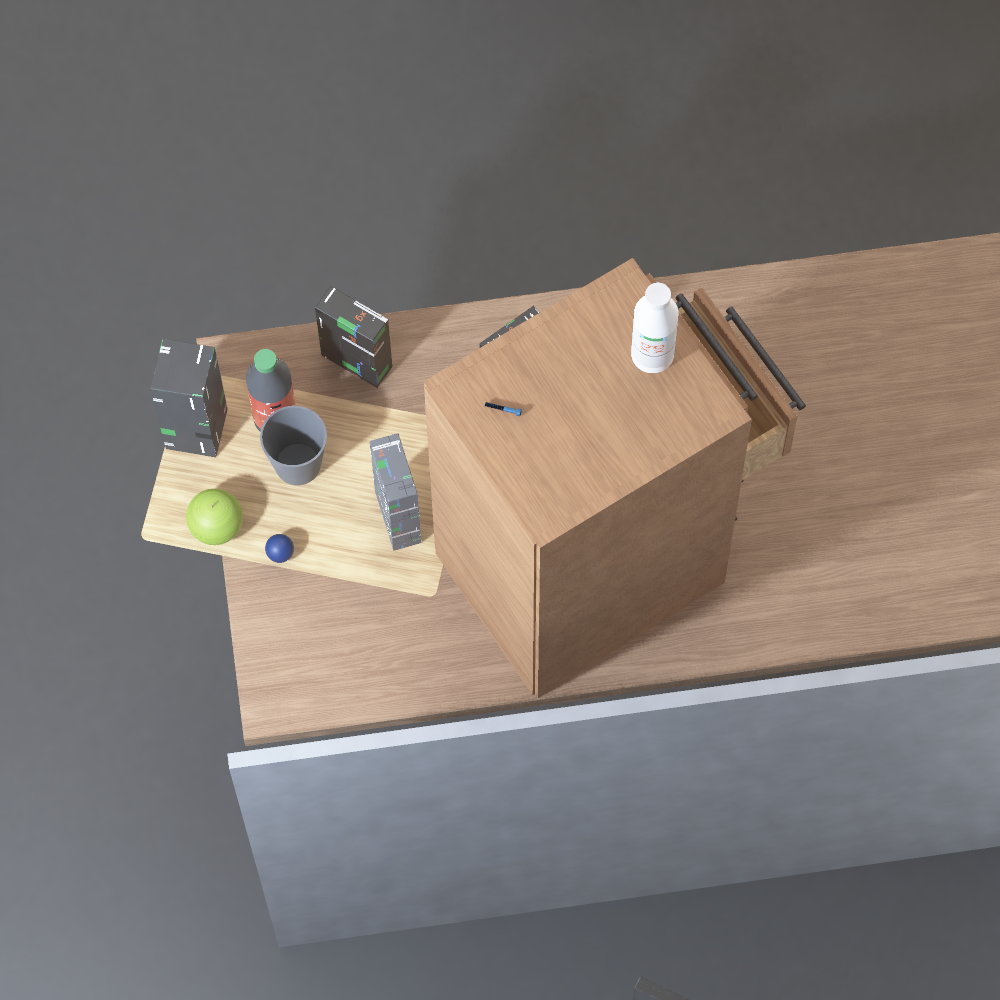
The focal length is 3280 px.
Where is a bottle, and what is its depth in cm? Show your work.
Position in the image: (268, 386)
Opposite edges: (248, 392), (291, 384)
Size in pixels = √((291 − 248)² + (392 − 384)²) = 44 px
Real size ≈ 5.9 cm
Distance = focal length × real size ÷ size in pixels = 3280 × 5.9 ÷ 44 = 439.8 cm
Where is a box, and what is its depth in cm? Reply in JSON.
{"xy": [395, 491], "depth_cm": 434.6}
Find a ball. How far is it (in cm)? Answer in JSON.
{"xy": [279, 548], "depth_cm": 447.1}
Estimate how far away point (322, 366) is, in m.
4.614
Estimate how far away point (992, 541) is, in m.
4.510
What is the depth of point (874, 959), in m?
4.919
